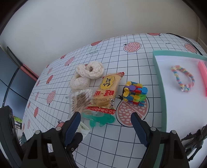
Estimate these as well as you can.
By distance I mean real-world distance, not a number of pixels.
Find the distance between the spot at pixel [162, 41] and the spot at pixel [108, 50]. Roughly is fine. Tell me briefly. approx 224 mm
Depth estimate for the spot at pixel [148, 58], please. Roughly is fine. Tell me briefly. Estimated at 186 mm.
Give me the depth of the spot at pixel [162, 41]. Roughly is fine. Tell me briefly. Around 195 mm.
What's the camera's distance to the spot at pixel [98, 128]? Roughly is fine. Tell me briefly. Roughly 150 mm.
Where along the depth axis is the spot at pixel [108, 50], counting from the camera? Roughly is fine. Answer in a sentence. It's 276 mm away.
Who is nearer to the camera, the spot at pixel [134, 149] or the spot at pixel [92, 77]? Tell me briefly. Closer: the spot at pixel [134, 149]
